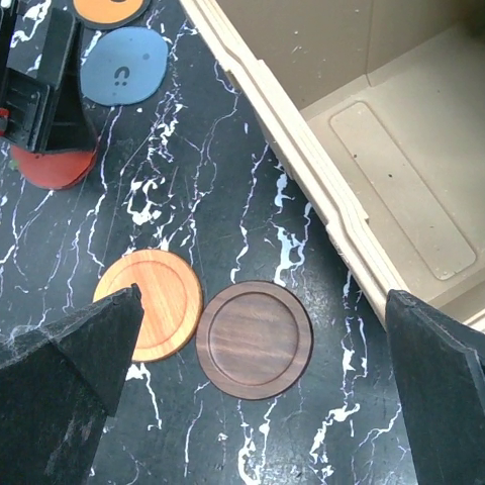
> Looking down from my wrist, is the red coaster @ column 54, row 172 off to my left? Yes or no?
yes
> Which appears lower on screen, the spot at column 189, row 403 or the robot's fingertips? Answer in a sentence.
In the image, the spot at column 189, row 403 appears lower than the robot's fingertips.
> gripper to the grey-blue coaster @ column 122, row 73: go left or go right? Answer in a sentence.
Horizontally, the grey-blue coaster @ column 122, row 73 is offset from the gripper to the left.
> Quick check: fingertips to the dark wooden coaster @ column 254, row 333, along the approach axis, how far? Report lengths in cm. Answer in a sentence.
The gripper's remaining advance to be level with the dark wooden coaster @ column 254, row 333 is 8.1 centimeters.
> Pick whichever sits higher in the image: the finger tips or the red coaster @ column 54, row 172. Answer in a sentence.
In the image, the red coaster @ column 54, row 172 appears higher than the finger tips.
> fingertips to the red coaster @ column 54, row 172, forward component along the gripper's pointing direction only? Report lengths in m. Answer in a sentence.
Only counting the approach direction, the red coaster @ column 54, row 172 is forward of the fingertip plane by 0.222 meters.
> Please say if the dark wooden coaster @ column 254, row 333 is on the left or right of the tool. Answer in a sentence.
Aligning the TCP with the dark wooden coaster @ column 254, row 333 requires a shift to the left.
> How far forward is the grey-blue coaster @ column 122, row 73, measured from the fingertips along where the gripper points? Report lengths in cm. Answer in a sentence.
Along the tool axis, the grey-blue coaster @ column 122, row 73 sits beyond the tool tip by 30.8 centimeters.
